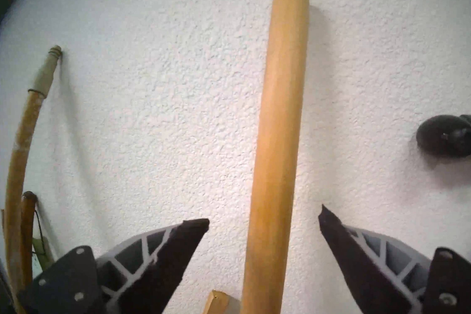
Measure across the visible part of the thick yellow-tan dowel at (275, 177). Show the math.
Physical span ≈ 2.9 cm
Endpoints: (253, 175), (295, 180)
Apparent span = √((295 - 253)² + (180 - 175)²) = 42 px
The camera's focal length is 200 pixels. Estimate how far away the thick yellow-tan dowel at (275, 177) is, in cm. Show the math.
Depth = focal length · physical span / apparent span = 200 · 2.9 / 42 = 13.8 cm
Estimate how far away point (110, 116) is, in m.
0.211
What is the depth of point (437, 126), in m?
0.138
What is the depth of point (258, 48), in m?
0.177
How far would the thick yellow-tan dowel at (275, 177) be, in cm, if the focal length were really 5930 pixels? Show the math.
Depth = focal length · physical span / apparent span = 5930 · 2.9 / 42 = 409.5 cm
